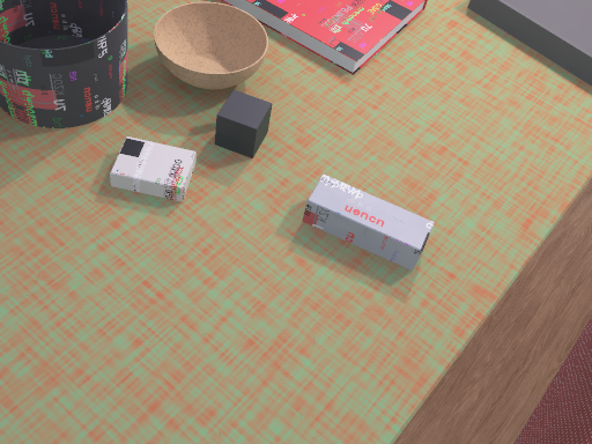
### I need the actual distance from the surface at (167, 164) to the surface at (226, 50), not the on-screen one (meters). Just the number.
0.17

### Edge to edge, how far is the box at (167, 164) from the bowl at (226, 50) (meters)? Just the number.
0.07

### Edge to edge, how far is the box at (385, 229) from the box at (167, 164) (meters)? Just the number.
0.10

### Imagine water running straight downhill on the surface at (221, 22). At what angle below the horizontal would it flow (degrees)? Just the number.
62

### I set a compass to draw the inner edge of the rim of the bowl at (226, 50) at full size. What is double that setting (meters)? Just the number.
0.10

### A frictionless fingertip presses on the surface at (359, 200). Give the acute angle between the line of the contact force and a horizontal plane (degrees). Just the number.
90

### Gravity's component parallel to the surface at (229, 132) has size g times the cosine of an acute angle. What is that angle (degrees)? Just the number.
0

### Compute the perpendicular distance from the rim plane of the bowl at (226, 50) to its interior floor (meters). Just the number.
0.04

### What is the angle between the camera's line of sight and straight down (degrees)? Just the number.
39

